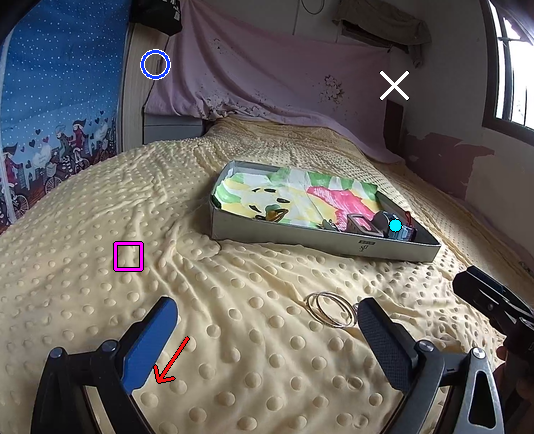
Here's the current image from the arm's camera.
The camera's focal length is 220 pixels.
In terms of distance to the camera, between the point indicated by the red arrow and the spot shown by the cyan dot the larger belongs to the spot shown by the cyan dot.
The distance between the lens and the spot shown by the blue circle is 1.081 metres.
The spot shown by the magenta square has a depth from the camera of 0.182 metres.
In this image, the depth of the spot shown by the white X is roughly 1.366 metres.
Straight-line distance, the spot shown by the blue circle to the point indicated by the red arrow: 1.661 metres.
